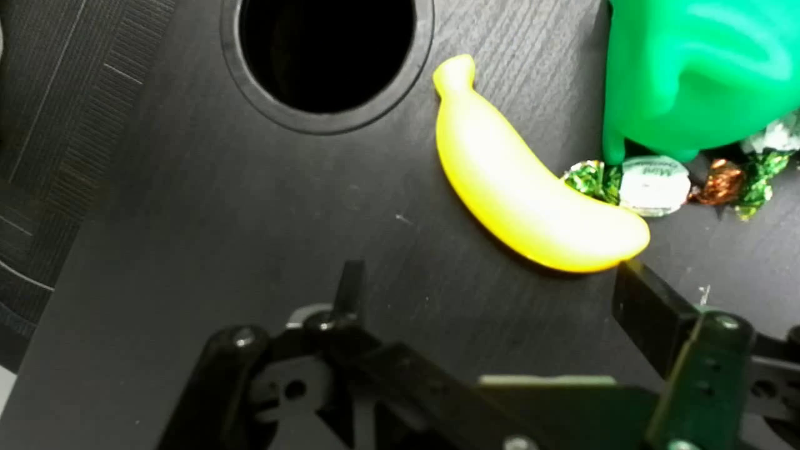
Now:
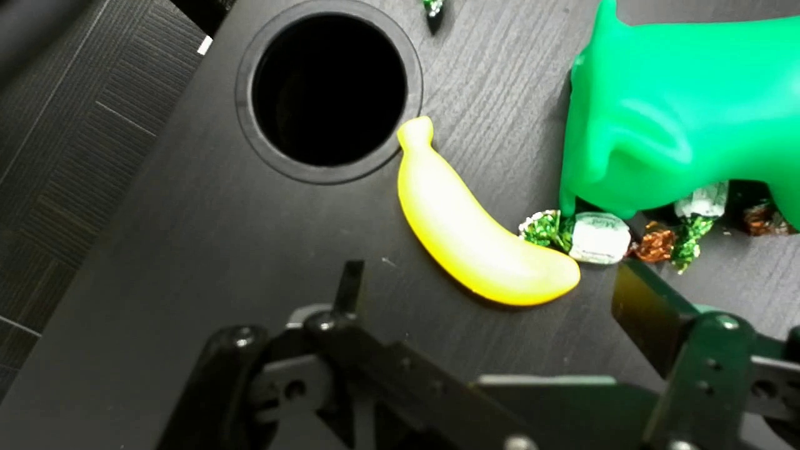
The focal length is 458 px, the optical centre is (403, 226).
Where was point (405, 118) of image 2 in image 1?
[415, 51]
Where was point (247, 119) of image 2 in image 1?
[236, 64]
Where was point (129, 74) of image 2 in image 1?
[135, 33]
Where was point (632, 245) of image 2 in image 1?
[693, 190]
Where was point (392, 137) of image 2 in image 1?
[403, 75]
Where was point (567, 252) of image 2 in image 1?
[610, 199]
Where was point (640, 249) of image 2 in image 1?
[703, 194]
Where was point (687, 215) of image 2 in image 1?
[758, 151]
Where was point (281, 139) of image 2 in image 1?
[279, 84]
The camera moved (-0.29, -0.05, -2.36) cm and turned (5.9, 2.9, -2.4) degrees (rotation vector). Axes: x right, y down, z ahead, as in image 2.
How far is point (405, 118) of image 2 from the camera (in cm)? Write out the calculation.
Same point in image 1: (415, 51)
Lens distortion: small
Without the rotation = (415, 51) rotated by (-5.9, -2.9, 2.4) degrees = (398, 103)
Disparity in y = 103 − 118 = -15 px
Pixels from centre = 103 − 226 = -123 px
Depth = (focal length × move down − pixels from centre × move ahead) ÷ disparity = (458 × (-0.05) − (-123) × (-2.36)) ÷ (-15) = (-22.9 − 290.28) ÷ (-15) = -313.18 ÷ (-15) = 20.9 cm
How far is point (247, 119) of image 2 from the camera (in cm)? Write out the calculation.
Same point in image 1: (236, 64)
Lens distortion: small
Without the rotation = (236, 64) rotated by (-5.9, -2.9, 2.4) degrees = (221, 106)
Disparity in x = 221 − 247 = -26 px
Pixels from centre = 221 − 403 = -182 px
Depth = (focal length × move right − pixels from centre × move ahead) ÷ disparity = (458 × (-0.29) − (-182) × (-2.36)) ÷ (-26) = (-132.82 − 429.52) ÷ (-26) = -562.34 ÷ (-26) = 21.6 cm
